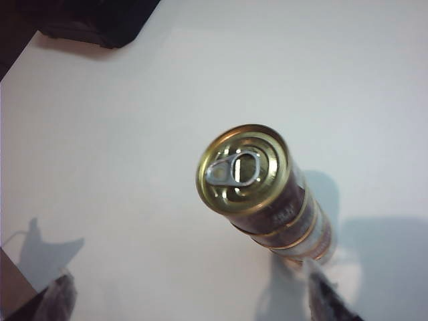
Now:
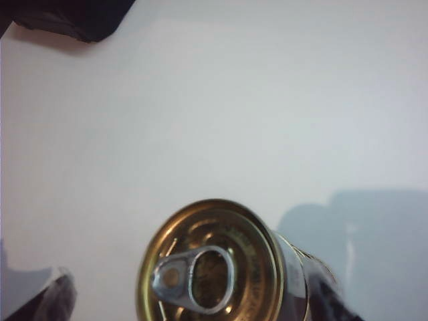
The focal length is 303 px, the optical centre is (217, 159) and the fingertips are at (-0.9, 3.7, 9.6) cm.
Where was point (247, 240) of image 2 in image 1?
[268, 146]
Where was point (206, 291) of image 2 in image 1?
[242, 175]
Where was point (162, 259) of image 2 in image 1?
[211, 164]
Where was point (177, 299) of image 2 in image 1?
[224, 182]
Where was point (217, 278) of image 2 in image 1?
[249, 168]
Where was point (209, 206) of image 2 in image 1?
[243, 130]
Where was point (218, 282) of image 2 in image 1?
[249, 170]
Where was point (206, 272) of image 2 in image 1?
[241, 166]
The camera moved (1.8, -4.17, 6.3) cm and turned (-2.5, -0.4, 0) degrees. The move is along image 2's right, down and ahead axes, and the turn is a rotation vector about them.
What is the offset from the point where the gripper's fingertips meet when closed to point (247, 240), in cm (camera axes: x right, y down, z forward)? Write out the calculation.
Match in image 1: (268, 146)
Lens distortion: small
Corrected for the turn = (268, 146) rotated by (2.5, 0.4, 0) degrees = (270, 133)
Shift in y = 133 - 240 = -107 px
Pixels from centre = 133 - 159 = -26 px
Depth = (focal length × move down - pixels from centre × move ahead) / shift = (303 × (-4.17) - (-26) × 6.3) / (-107) = (-1263.51 - (-163.8)) / (-107) = -1099.71 / (-107) = 10.3 cm
Right of the camera = (x - centre x) × depth / focal length = (247 - 217) × 10.3 / 303 = 1.0 cm
Down from the camera = (y - centre y) × depth / focal length = (240 - 159) × 10.3 / 303 = 2.8 cm
Offset = (right, down, depth) - fingertips = (1.0, 2.8, 10.3) - (-0.9, 3.7, 9.6) = (1.9, -0.9, 0.7) cm
Between the fingers? maybe
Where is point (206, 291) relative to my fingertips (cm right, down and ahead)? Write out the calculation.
Match in image 1: (242, 175)
Lens distortion: small
Corrected for the turn = (242, 175) rotated by (2.5, 0.4, 0) degrees = (244, 162)
Shift in y = 162 - 291 = -129 px
Pixels from centre = 162 - 159 = 3 px
Depth = (focal length × move down - pixels from centre × move ahead) / shift = (303 × (-4.17) - 3 × 6.3) / (-129) = (-1263.51 - 18.9) / (-129) = -1282.41 / (-129) = 9.9 cm
Right of the camera = (x - centre x) × depth / focal length = (206 - 217) × 9.9 / 303 = -0.4 cm
Down from the camera = (y - centre y) × depth / focal length = (291 - 159) × 9.9 / 303 = 4.3 cm
Offset = (right, down, depth) - fingertips = (-0.4, 4.3, 9.9) - (-0.9, 3.7, 9.6) = (0.5, 0.6, 0.3) cm
Between the fingers? yes
